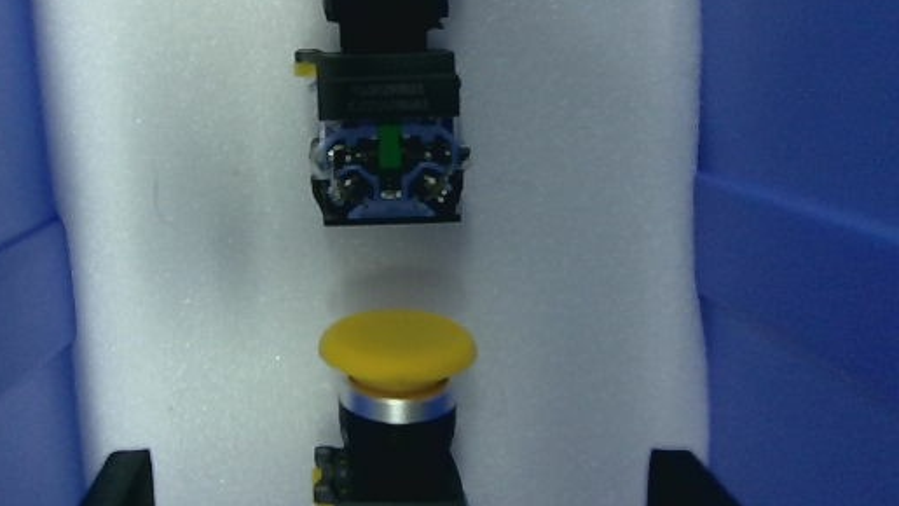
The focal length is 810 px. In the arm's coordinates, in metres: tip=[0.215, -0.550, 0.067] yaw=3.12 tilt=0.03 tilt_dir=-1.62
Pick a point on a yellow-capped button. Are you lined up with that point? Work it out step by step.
Yellow-capped button: pixel (397, 351)
Spot straight below the gripper: (398, 408)
Error right in the image ≈ 0.000 m
Error up in the image ≈ 0.012 m
Image right, in the arm's axes = (cos(yaw), sin(yaw)) = (cos(3.12), sin(3.12)) = (-1.000, 0.022)
Image up, in the arm's axes = (-sin(yaw), cos(yaw)) = (-0.022, -1.000)
Move = error right × image right + error up × image up = 0.000 × (-1.000, 0.022) + 0.012 × (-0.022, -1.000) = (0.000, -0.012) m
Goal = tip + move = (0.215, -0.550) + (0.000, -0.012) = (0.215, -0.562) m
Length of the move = √(0.000² + (-0.012)²) = 0.012 m
Lined up (within 0.02 m)? 0.012 < 0.02, so yes
